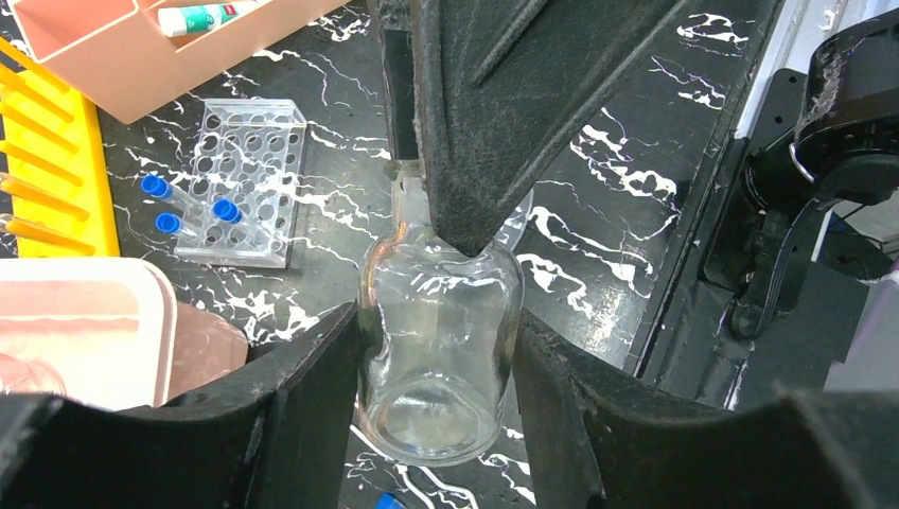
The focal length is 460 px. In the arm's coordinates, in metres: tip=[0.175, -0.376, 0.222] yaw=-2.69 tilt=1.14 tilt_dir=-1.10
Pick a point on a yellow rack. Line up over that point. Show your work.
Yellow rack: pixel (64, 206)
Spot straight below the gripper: (435, 316)
Error right in the image ≈ -0.301 m
Error up in the image ≈ 0.112 m
Image right, in the arm's axes = (cos(yaw), sin(yaw)) = (cos(-2.69), sin(-2.69)) = (-0.900, -0.436)
Image up, in the arm's axes = (-sin(yaw), cos(yaw)) = (0.436, -0.900)
Move = error right × image right + error up × image up = -0.301 × (-0.900, -0.436) + 0.112 × (0.436, -0.900) = (0.320, 0.030) m
New position = tip + move = (0.175, -0.376) + (0.320, 0.030) = (0.495, -0.346) m
Length of the move = √(0.320² + 0.030²) = 0.321 m
Lined up before the move (within 0.02 m)? 0.321 ≥ 0.02, so no
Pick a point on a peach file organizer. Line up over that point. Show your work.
Peach file organizer: pixel (94, 39)
Spot straight below the gripper: (435, 316)
Error right in the image ≈ -0.259 m
Error up in the image ≈ 0.222 m
Image right, in the arm's axes = (cos(yaw), sin(yaw)) = (cos(-2.69), sin(-2.69)) = (-0.900, -0.436)
Image up, in the arm's axes = (-sin(yaw), cos(yaw)) = (0.436, -0.900)
Move = error right × image right + error up × image up = -0.259 × (-0.900, -0.436) + 0.222 × (0.436, -0.900) = (0.330, -0.087) m
New position = tip + move = (0.175, -0.376) + (0.330, -0.087) = (0.505, -0.463) m
Length of the move = √(0.330² + (-0.087)²) = 0.341 m
Lined up before the move (within 0.02 m)? 0.341 ≥ 0.02, so no
